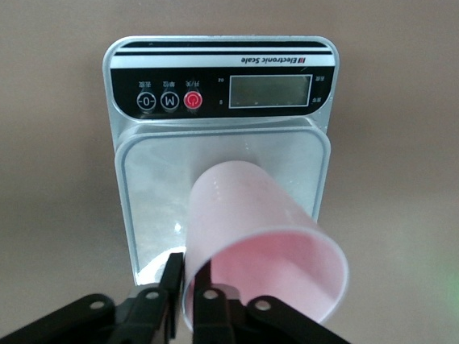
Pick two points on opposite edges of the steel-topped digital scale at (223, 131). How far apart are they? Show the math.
Real size: about 14.6 cm
Opposite edges: (114, 163), (327, 136)
Size in the image = sqrt((327 - 114)^2 + (163 - 136)^2) = 215 px
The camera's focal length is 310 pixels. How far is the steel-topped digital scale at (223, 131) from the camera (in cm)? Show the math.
Depth = focal length * real size / size in the image = 310 * 14.6 / 215 = 21.1 cm
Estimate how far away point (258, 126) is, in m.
0.210
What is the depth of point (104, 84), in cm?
19.2
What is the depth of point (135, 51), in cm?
18.2
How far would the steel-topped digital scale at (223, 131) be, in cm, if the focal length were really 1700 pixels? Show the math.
Depth = focal length * real size / size in the image = 1700 * 14.6 / 215 = 115.4 cm
